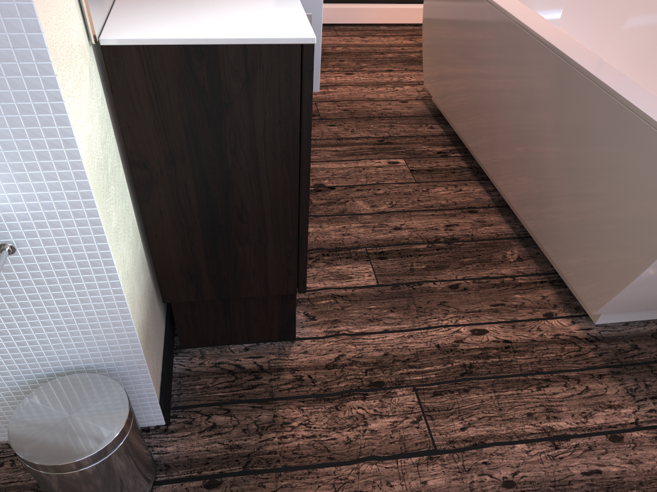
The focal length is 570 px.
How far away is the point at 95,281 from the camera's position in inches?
40.1

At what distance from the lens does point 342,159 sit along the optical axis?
247 centimetres

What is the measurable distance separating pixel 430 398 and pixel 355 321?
33 centimetres

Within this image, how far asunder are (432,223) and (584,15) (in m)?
1.39

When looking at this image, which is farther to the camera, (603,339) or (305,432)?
(603,339)

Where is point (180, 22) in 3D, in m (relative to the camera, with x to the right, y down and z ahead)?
(-0.27, -0.45, 1.04)

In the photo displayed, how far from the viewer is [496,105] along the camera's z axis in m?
2.08

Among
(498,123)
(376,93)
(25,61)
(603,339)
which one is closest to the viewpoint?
(25,61)

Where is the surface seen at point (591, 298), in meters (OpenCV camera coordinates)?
(0.75, 0.08, 1.62)

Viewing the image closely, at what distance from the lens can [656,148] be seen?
4.23 ft

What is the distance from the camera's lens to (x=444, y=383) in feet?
5.07

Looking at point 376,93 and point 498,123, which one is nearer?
point 498,123

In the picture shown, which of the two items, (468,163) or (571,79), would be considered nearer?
(571,79)

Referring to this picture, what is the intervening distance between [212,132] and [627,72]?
2.01 m

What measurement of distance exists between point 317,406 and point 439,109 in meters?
1.89

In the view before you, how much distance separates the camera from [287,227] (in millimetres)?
1306

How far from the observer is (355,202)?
220 centimetres

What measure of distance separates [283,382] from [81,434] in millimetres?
582

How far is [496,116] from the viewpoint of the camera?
6.85 ft

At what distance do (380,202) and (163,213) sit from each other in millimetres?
1140

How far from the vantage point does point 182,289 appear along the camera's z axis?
1.40m

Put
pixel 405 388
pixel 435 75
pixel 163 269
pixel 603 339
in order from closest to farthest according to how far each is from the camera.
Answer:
pixel 163 269 < pixel 405 388 < pixel 603 339 < pixel 435 75

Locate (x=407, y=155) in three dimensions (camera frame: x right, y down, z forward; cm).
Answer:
(35, -50, 252)
